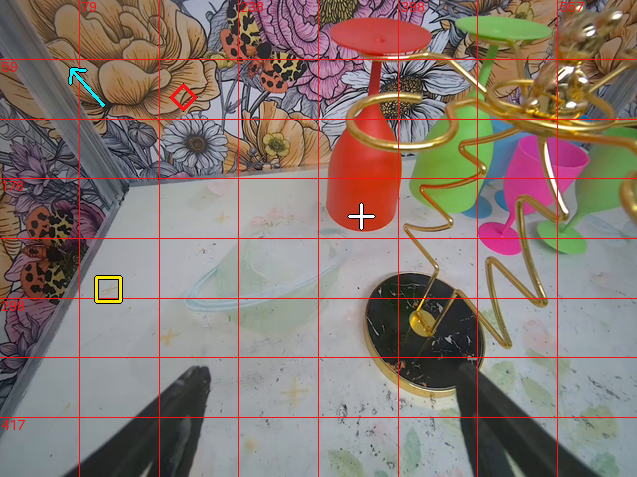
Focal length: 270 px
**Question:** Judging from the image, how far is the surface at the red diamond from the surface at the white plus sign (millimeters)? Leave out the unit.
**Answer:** 455

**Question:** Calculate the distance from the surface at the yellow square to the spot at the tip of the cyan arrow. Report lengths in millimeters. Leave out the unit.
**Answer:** 360

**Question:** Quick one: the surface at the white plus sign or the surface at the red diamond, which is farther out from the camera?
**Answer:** surface at the red diamond

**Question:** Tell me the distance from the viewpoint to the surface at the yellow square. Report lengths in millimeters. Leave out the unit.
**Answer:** 429

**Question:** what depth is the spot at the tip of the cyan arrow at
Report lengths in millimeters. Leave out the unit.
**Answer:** 473

